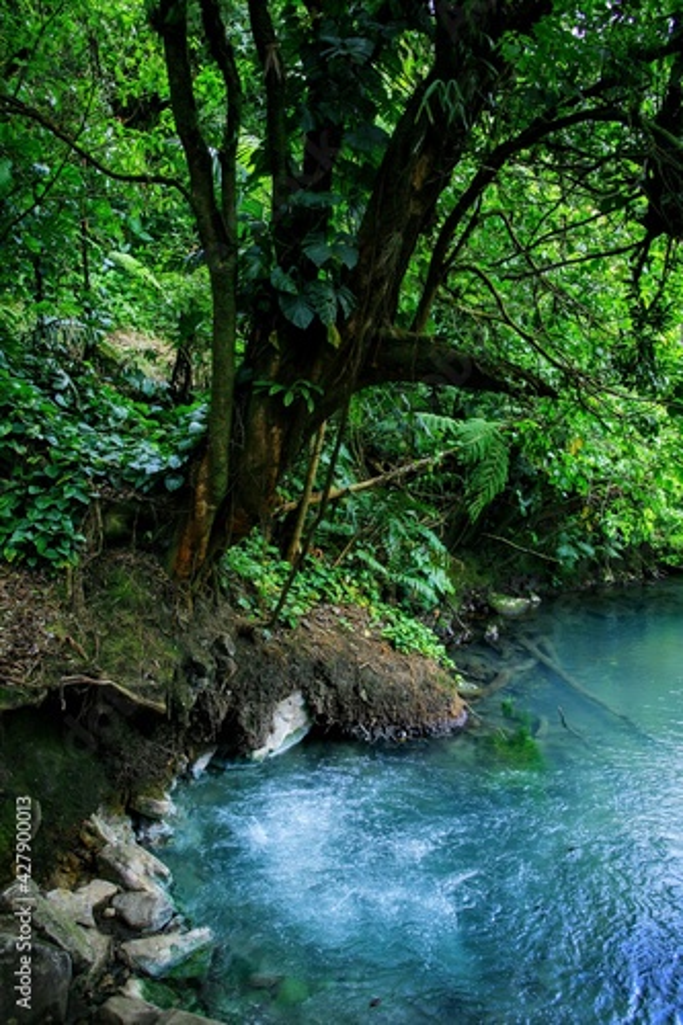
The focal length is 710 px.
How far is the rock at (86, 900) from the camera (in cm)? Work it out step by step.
Edge pixels: (46, 893), (116, 893)
Actual size ≈ 33.1 cm
Size in pixels = 116 - 46 = 70 px
Distance = focal length × actual size / size in pixels = 710 × 33.1 / 70 = 335.7 cm
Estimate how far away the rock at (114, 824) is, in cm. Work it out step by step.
Edge pixels: (87, 822), (135, 835)
Actual size ≈ 27.5 cm
Size in pixels = √((135 - 87)² + (835 - 822)²) = 50 px
Distance = focal length × actual size / size in pixels = 710 × 27.5 / 50 = 390.5 cm
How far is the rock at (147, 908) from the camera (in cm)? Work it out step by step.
Edge pixels: (112, 906), (175, 906)
Actual size ≈ 30.4 cm
Size in pixels = 175 - 112 = 63 px
Distance = focal length × actual size / size in pixels = 710 × 30.4 / 63 = 342.6 cm
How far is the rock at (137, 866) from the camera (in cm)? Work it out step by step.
Edge pixels: (107, 842), (162, 884)
Actual size ≈ 35.6 cm
Size in pixels = √((162 - 107)² + (884 - 842)²) = 69 px
Distance = focal length × actual size / size in pixels = 710 × 35.6 / 69 = 366.3 cm
